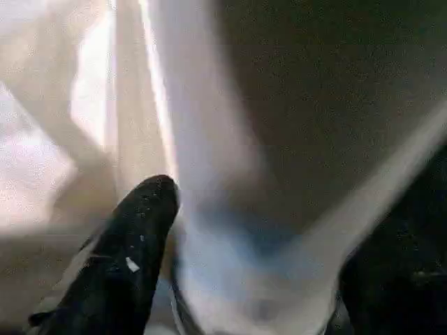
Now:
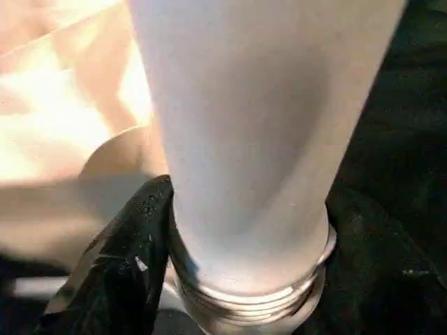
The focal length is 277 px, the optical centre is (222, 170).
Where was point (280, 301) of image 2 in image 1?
out of view
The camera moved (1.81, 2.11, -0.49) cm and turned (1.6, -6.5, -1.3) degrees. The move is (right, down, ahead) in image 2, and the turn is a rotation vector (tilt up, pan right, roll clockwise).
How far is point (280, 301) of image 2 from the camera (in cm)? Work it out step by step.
Same point in image 1: out of view, so can't triangulate
Depth by eye: about 7.8 cm
